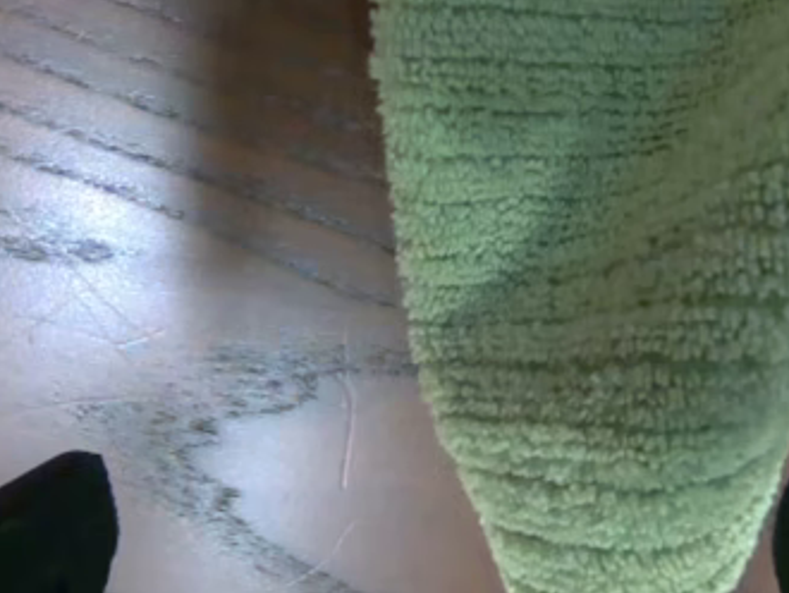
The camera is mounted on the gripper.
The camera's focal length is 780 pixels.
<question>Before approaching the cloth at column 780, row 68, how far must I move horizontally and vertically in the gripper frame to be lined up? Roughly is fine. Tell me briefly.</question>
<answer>It's 5 centimeters right and 4 centimeters up.</answer>
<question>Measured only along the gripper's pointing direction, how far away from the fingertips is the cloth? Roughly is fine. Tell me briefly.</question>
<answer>3 centimeters in the pointing direction.</answer>
